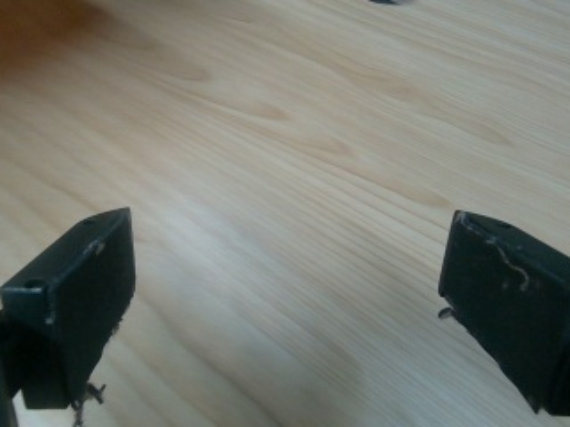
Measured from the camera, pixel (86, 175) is 16 centimeters away.
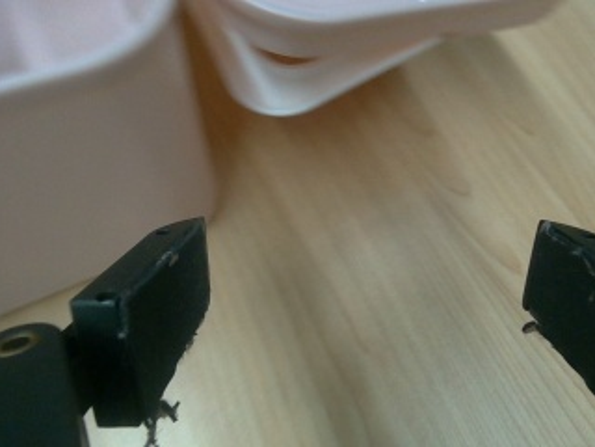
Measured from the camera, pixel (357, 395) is 18 centimeters away.
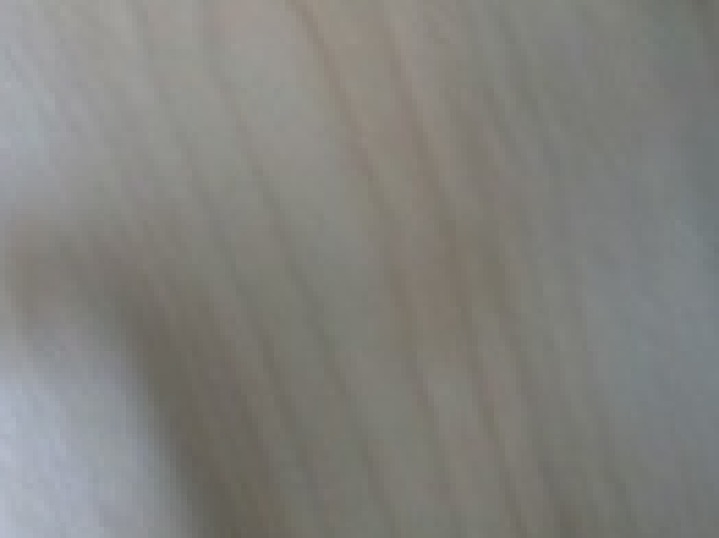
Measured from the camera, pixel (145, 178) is 13 centimeters away.
